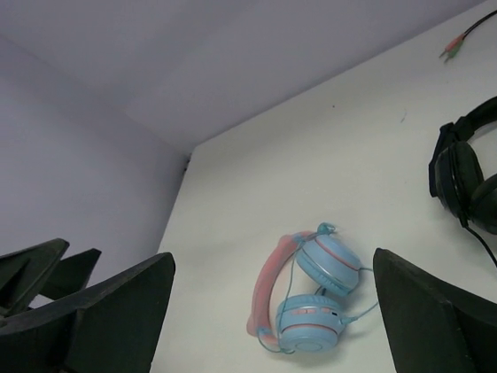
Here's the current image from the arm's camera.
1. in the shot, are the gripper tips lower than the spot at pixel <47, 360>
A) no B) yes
A
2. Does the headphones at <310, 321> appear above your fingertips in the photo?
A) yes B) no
B
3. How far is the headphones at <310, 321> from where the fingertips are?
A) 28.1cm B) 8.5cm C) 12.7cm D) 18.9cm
A
